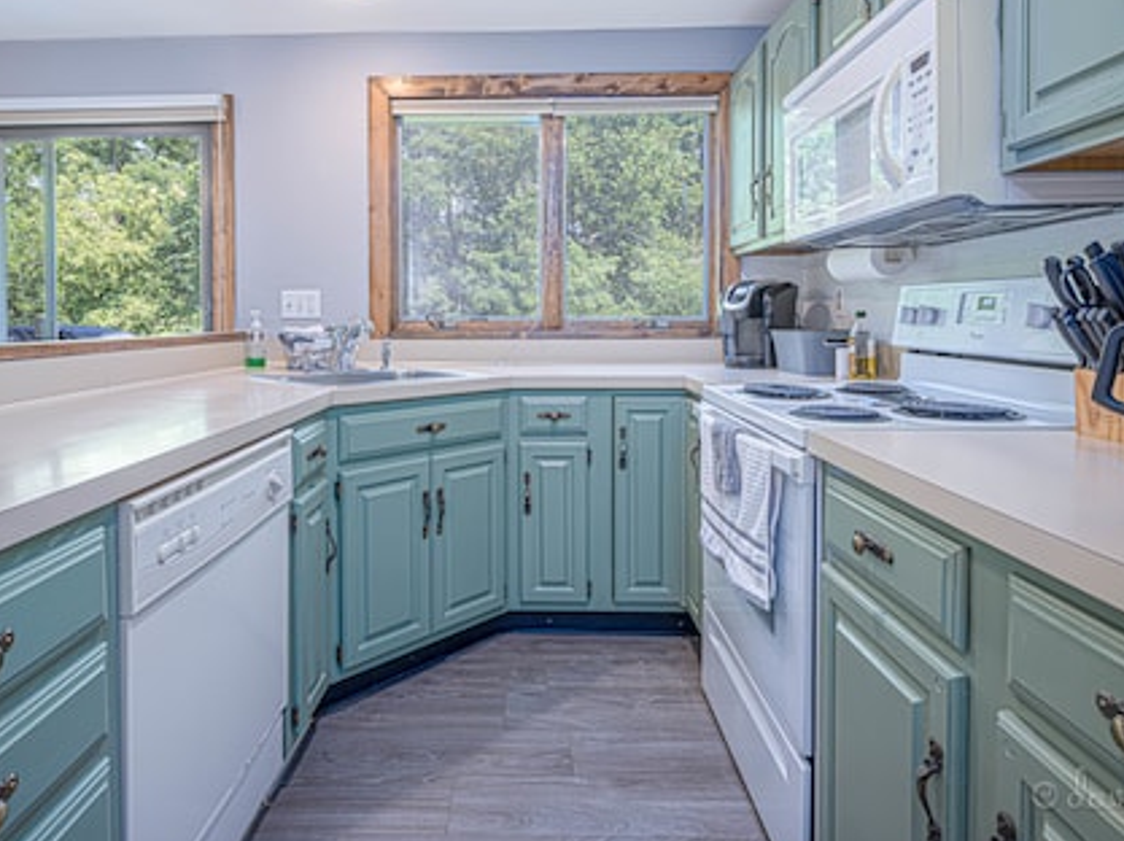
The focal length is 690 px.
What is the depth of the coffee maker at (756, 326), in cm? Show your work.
Endpoints: (759, 279), (759, 367)
True span ≈ 32.3 cm
Apparent span = 367 − 279 = 88 px
Distance from the camera = focal length × true span / apparent span = 690 × 32.3 / 88 = 253.3 cm
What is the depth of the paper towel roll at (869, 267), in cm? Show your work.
Endpoints: (824, 262), (914, 259)
True span ≈ 26.5 cm
Apparent span = √((914 − 824)² + (262 − 259)²) = 90 px
Distance from the camera = focal length × true span / apparent span = 690 × 26.5 / 90 = 203.2 cm
